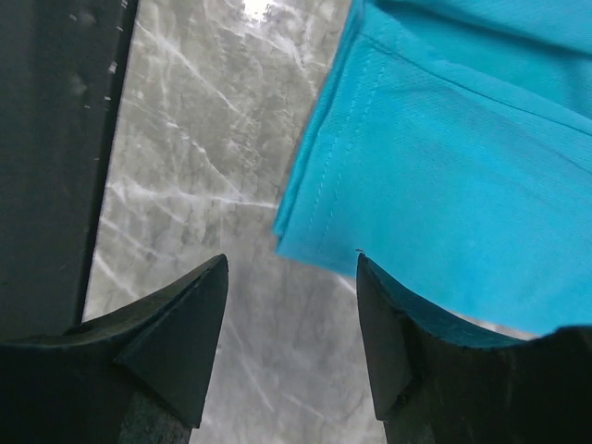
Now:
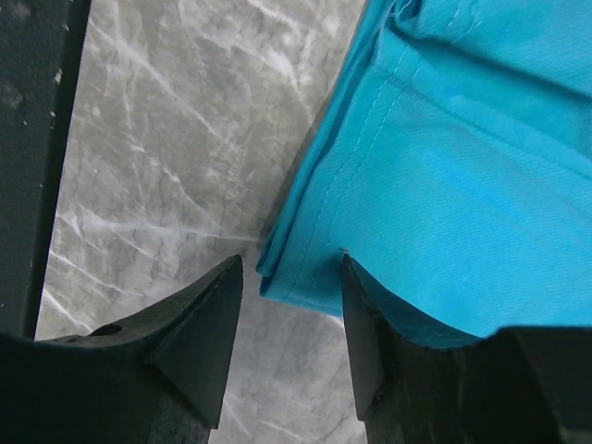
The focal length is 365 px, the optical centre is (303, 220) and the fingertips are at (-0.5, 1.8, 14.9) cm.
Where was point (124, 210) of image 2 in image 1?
[160, 179]
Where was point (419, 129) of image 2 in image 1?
[409, 92]
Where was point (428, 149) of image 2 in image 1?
[421, 112]
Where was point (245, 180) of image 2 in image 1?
[260, 150]
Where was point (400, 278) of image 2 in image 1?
[407, 242]
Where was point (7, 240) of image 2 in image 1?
[70, 207]
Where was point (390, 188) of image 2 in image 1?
[389, 151]
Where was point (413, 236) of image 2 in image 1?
[415, 199]
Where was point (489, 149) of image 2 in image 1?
[477, 107]
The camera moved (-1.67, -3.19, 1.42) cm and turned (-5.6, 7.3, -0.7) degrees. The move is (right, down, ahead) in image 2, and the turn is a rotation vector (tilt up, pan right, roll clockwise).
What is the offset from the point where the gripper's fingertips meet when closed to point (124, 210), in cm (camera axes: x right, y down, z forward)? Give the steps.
Same point in image 1: (160, 179)
Lens distortion: small
Corrected for the turn = (160, 179) rotated by (5.6, -7.3, 0.7) degrees = (101, 136)
Parallax in y = 136 − 210 = -74 px
Pixels from centre = 136 − 220 = -84 px
Depth = (focal length × move down − pixels from centre × move ahead) ÷ parallax = (365 × (-3.19) − (-84) × 1.42) ÷ (-74) = (-1164.35 − (-119.28)) ÷ (-74) = -1045.07 ÷ (-74) = 14.1 cm
Right of the camera = (x − centre x) × depth ÷ focal length = (124 − 303) × 14.1 ÷ 365 = -6.9 cm
Down from the camera = (y − centre y) × depth ÷ focal length = (210 − 220) × 14.1 ÷ 365 = -0.4 cm
From the fingertips = (right, down, depth) − fingertips = (-6.9, -0.4, 14.1) − (-0.5, 1.8, 14.9) = (-6.4, -2.2, -0.8) cm
Is that point where the fingertips would close? no
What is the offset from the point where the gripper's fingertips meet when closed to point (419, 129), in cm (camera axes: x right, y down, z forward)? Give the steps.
Same point in image 1: (409, 92)
Lens distortion: small
Corrected for the turn = (409, 92) rotated by (5.6, -7.3, 0.7) degrees = (365, 56)
Parallax in y = 56 − 129 = -73 px
Pixels from centre = 56 − 220 = -164 px
Depth = (focal length × move down − pixels from centre × move ahead) ÷ parallax = (365 × (-3.19) − (-164) × 1.42) ÷ (-73) = (-1164.35 − (-232.88)) ÷ (-73) = -931.47 ÷ (-73) = 12.8 cm
Right of the camera = (x − centre x) × depth ÷ focal length = (419 − 303) × 12.8 ÷ 365 = 4.1 cm
Down from the camera = (y − centre y) × depth ÷ focal length = (129 − 220) × 12.8 ÷ 365 = -3.2 cm
From the fingertips = (right, down, depth) − fingertips = (4.1, -3.2, 12.8) − (-0.5, 1.8, 14.9) = (4.6, -5.0, -2.1) cm
Is that point where the fingertips would close? no
